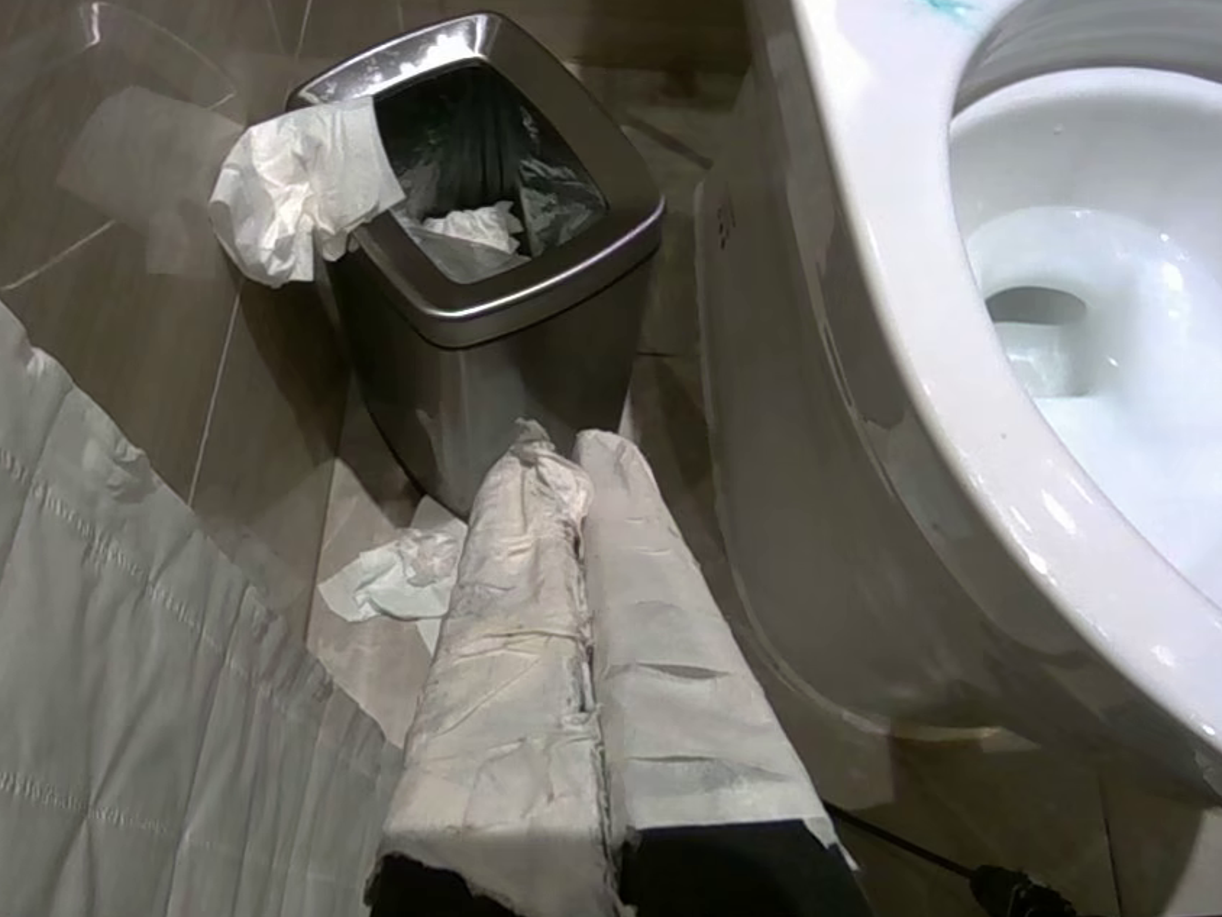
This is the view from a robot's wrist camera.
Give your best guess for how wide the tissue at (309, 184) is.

It measures about 10.5 centimeters.

